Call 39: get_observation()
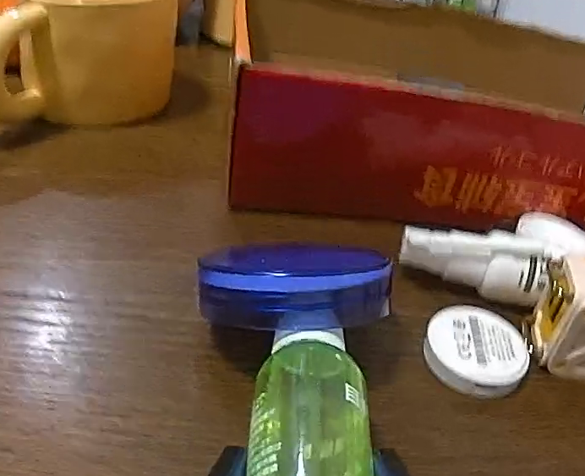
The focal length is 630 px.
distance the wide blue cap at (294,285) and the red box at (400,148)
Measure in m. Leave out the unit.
0.112
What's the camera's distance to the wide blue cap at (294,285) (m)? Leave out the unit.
0.193
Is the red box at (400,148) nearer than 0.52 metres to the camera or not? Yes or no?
yes
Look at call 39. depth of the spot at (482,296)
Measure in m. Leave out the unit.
0.259
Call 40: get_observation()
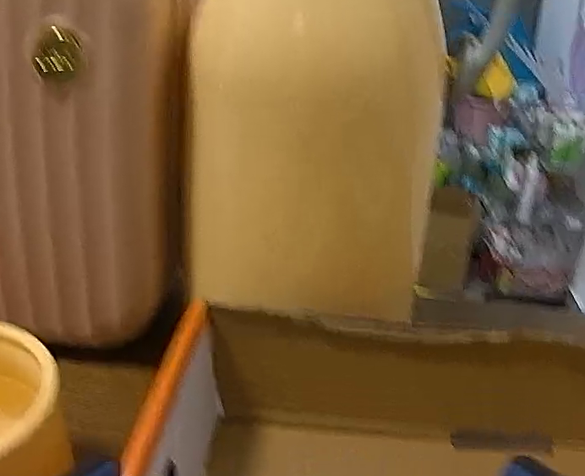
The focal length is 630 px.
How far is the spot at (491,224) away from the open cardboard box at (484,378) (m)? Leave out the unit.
1.893
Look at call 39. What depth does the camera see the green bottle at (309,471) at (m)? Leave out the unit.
0.122
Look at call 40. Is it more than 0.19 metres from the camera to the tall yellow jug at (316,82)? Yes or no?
yes
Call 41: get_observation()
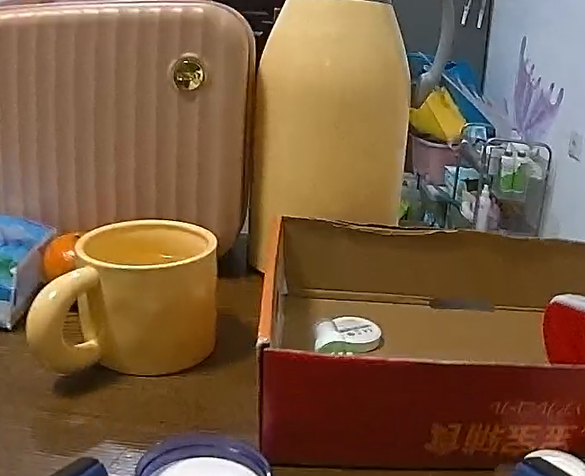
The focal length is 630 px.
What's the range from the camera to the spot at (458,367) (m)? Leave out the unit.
0.294
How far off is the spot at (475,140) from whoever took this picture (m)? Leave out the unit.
2.257
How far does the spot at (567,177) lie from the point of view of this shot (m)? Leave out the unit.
1.907
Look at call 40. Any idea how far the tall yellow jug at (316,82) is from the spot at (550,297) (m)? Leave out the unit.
1.907
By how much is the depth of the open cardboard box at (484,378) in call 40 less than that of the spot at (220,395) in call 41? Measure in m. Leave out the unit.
0.081
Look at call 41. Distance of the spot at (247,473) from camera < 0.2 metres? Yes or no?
no
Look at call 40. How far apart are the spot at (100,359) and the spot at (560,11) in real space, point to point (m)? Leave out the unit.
2.464
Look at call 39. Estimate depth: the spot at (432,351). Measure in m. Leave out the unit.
0.219
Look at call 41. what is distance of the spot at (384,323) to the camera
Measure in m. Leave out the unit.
0.490
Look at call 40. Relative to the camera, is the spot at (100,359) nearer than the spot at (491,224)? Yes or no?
yes
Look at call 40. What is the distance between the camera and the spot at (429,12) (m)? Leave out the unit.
0.303
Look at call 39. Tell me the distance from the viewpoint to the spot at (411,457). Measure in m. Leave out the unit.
0.188
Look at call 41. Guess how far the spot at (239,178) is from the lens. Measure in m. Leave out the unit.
0.540
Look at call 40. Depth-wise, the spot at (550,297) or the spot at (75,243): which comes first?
spot at (75,243)
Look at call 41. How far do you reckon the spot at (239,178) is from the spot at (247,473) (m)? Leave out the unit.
0.290
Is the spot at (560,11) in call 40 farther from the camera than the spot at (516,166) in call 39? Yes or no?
yes
